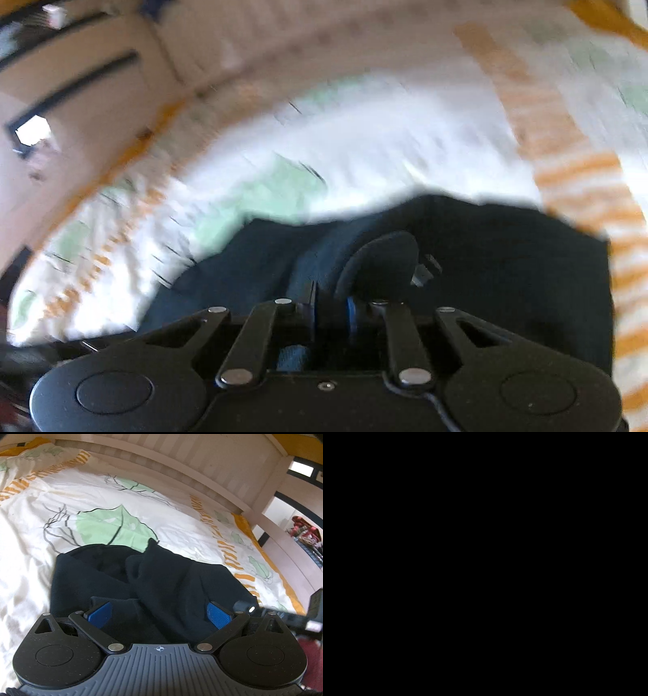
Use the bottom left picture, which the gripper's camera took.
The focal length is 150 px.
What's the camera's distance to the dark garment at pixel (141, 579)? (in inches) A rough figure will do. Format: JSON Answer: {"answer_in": 9}
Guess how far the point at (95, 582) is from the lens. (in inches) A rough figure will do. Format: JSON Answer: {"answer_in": 8}
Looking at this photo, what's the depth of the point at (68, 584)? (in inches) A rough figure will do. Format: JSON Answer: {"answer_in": 7}
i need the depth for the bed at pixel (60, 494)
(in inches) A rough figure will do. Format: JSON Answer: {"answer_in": 14}
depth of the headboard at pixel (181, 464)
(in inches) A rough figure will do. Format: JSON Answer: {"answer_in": 35}
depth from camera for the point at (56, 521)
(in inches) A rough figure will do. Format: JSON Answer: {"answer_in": 10}
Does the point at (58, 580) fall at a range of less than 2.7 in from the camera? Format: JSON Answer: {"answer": false}
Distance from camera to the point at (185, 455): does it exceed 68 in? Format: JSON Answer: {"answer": false}
